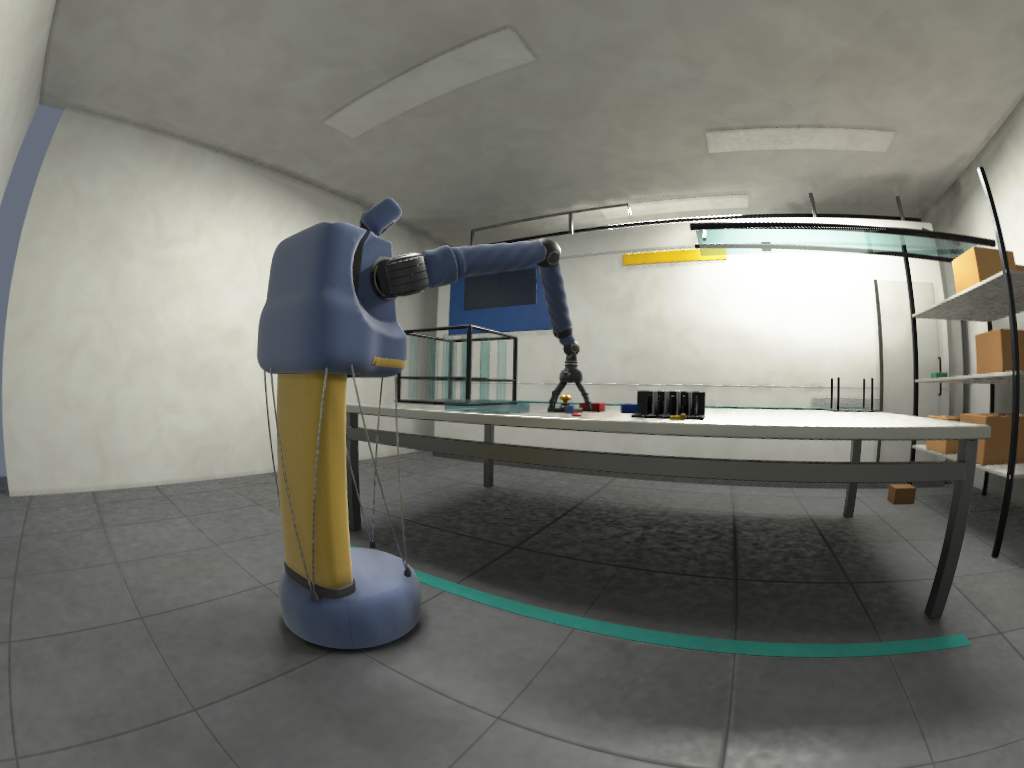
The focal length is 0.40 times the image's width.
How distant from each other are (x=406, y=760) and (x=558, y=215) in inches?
197.36

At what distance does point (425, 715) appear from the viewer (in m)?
0.85

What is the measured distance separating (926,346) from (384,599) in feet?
15.43

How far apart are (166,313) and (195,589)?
256.2 cm

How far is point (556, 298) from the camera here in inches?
66.37

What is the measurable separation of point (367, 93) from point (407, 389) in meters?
3.73

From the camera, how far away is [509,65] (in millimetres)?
2237

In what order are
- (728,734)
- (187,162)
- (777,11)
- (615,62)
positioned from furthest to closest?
(187,162)
(615,62)
(777,11)
(728,734)

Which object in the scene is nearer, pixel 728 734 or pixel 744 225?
pixel 728 734

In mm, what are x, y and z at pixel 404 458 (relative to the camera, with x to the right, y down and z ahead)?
(-1336, 926, 4968)

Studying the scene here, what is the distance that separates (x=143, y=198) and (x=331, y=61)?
199.9cm

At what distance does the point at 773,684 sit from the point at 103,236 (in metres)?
4.71

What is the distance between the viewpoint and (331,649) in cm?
109.4

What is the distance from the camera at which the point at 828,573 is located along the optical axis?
1473 mm

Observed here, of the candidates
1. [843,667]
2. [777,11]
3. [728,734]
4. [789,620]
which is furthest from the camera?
[777,11]

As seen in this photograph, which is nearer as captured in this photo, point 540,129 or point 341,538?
point 341,538

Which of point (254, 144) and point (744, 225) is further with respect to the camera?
point (254, 144)

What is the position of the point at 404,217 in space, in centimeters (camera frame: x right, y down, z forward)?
(-140.5, -217.6, 498.5)

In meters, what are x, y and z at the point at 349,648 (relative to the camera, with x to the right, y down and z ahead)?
(-0.533, 0.868, 1.092)

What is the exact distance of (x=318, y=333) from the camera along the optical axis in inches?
41.70

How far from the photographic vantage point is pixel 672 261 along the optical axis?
3.84 metres

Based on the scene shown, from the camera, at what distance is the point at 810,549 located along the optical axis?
5.906 ft

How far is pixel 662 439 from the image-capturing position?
12.747 ft
